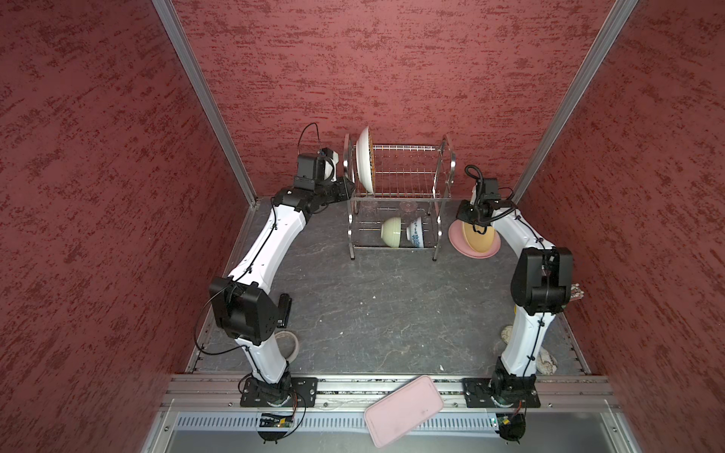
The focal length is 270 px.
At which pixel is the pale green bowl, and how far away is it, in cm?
(390, 231), 94.8 cm
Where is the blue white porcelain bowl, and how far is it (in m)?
(414, 233), 0.946 m
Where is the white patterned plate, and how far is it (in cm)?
(363, 150), 74.9 cm
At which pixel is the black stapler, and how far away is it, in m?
(285, 301), 0.905 m
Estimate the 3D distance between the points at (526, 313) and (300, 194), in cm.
53.6
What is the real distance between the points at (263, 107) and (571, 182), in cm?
107.3
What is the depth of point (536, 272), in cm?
54.4
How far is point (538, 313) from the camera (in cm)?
57.3
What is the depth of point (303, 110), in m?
0.937
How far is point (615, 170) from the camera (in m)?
0.755
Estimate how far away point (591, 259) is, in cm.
83.6
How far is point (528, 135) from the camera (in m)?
1.024
